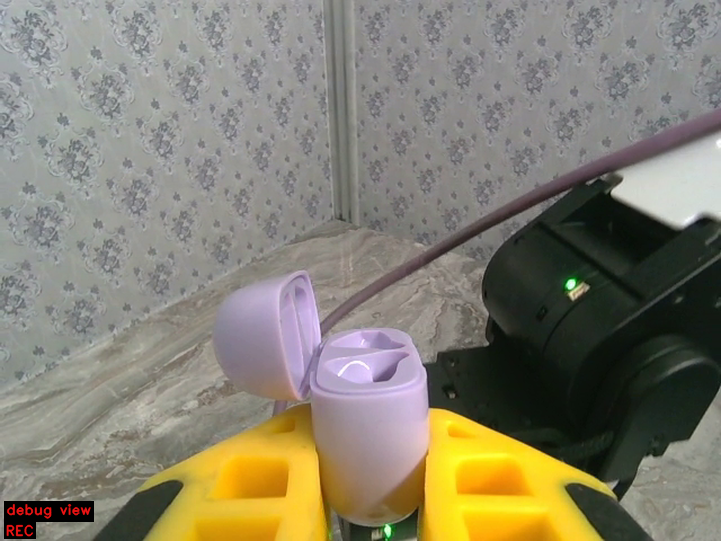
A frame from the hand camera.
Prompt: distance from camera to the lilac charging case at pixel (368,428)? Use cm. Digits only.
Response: 6.7

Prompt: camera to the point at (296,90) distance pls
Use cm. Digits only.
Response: 78.5

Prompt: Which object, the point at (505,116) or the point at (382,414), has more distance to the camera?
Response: point at (505,116)

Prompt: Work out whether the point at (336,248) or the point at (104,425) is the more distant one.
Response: point at (336,248)

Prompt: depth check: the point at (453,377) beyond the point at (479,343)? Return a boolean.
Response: False

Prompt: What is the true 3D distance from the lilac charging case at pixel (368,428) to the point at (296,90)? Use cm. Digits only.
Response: 80.7

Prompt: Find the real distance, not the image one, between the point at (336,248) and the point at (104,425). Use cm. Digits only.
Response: 46.4

